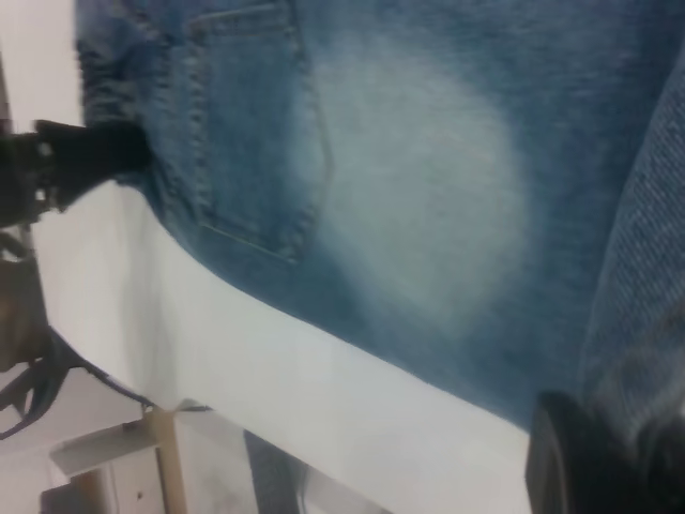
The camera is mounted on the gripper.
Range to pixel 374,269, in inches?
10.4
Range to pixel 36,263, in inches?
33.0
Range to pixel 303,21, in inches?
10.7
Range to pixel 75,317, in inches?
28.6
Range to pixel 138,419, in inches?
129.3
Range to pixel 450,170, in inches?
8.9
